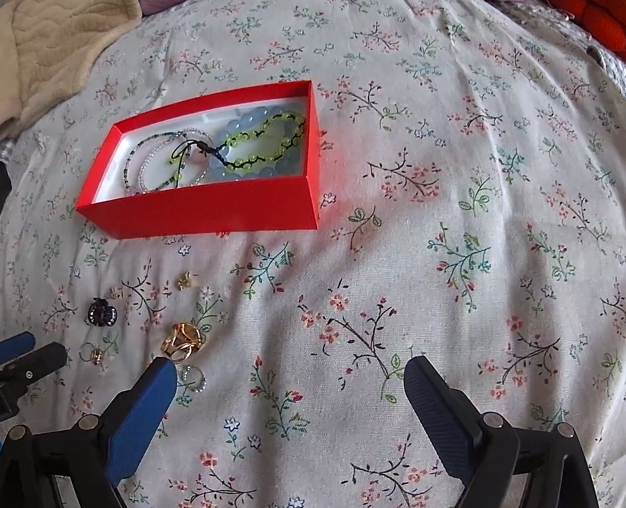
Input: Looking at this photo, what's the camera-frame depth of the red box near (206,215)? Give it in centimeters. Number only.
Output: 18.4
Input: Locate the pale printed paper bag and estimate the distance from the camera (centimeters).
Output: pale printed paper bag not visible
